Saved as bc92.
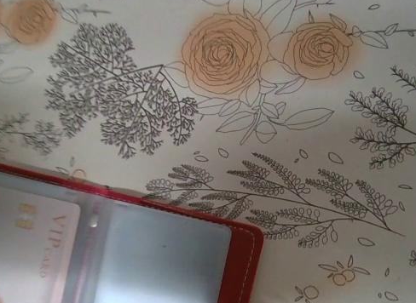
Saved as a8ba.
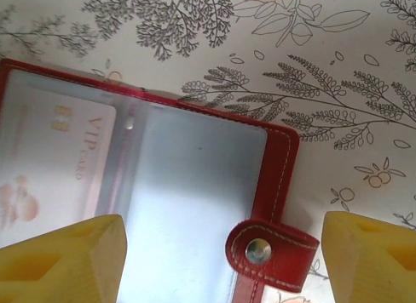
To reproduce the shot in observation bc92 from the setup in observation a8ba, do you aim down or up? Up.
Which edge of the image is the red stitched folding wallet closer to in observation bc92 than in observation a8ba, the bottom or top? Bottom.
